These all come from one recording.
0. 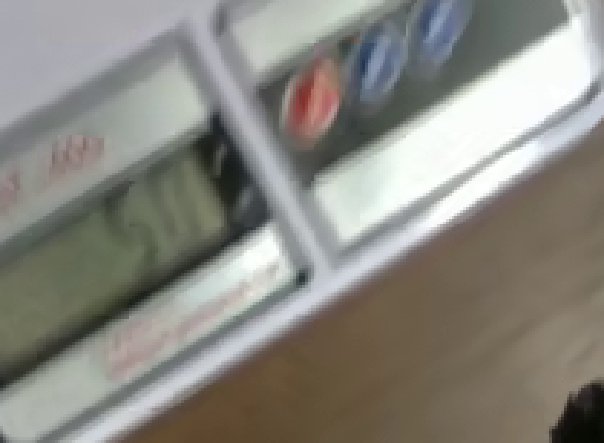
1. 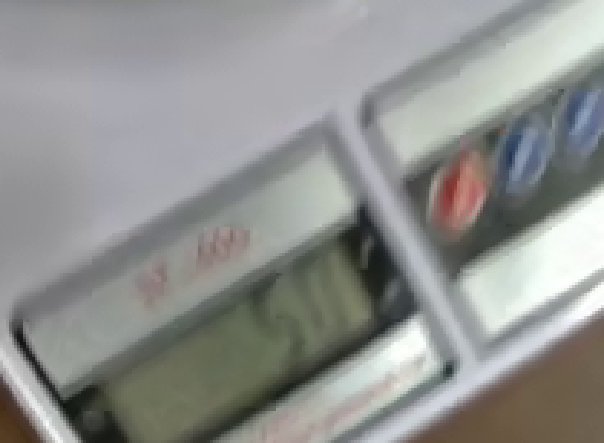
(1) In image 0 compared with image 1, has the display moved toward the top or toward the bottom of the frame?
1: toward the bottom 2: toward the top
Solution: 2
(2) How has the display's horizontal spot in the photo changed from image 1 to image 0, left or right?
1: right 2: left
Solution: 2
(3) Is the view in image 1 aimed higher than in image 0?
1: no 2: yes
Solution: 2
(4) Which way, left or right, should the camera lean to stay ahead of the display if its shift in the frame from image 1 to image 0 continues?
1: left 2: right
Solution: 1
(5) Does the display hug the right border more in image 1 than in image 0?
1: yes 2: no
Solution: 1
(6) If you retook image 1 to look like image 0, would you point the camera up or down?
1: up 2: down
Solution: 2
